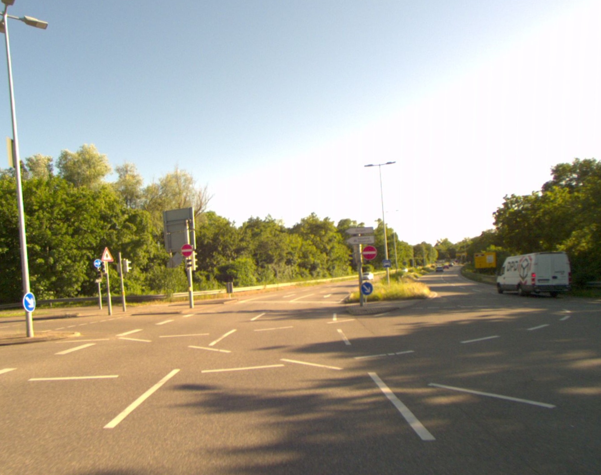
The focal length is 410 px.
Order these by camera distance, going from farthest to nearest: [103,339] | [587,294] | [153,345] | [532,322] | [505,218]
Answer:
[505,218]
[587,294]
[532,322]
[103,339]
[153,345]

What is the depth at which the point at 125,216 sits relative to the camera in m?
43.2

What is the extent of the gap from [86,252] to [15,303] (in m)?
6.95

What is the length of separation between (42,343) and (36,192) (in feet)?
84.9

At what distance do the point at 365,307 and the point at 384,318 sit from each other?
4.92 m

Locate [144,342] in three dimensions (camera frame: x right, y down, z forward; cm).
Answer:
(-458, 303, 1113)

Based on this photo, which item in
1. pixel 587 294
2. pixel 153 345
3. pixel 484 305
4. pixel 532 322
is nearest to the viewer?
pixel 153 345

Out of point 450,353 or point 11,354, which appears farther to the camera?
point 11,354

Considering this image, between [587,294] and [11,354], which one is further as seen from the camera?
[587,294]

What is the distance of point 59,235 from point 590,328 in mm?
37644

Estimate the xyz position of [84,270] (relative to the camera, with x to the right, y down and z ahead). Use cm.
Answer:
(-1935, 290, 3417)

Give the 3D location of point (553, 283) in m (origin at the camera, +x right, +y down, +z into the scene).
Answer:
(13.11, 2.60, 23.15)

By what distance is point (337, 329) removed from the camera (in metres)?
13.1

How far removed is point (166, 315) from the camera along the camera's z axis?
762 inches

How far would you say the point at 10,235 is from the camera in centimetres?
3175

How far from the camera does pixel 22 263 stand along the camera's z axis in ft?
108

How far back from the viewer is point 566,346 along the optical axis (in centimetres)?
910

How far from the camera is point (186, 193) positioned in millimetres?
54913

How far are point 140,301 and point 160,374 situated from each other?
27.1m

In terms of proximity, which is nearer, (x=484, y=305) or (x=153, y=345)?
(x=153, y=345)

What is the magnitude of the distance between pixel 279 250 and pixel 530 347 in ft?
171

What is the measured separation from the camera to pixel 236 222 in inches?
2305

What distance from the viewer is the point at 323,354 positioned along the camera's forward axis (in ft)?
29.2
